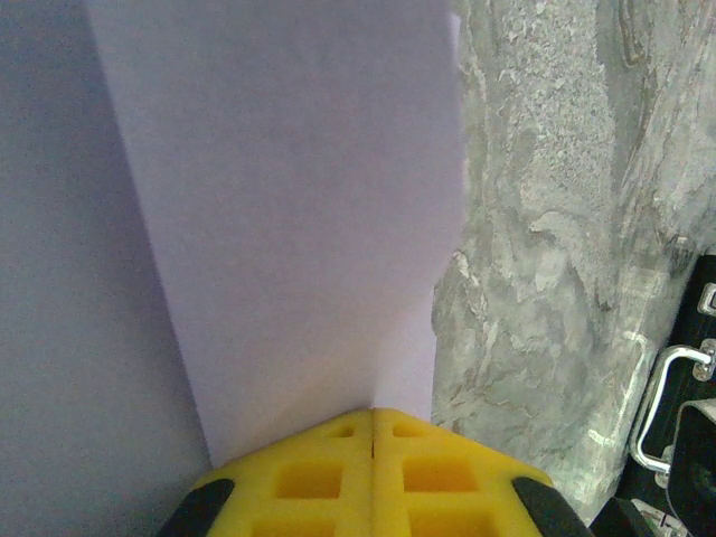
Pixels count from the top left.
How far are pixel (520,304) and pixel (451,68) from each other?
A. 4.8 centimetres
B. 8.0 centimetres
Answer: B
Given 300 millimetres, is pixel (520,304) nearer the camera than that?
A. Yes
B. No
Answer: A
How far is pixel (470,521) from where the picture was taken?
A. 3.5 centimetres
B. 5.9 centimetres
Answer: B
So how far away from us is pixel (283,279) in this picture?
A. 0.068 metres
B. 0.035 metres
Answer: A
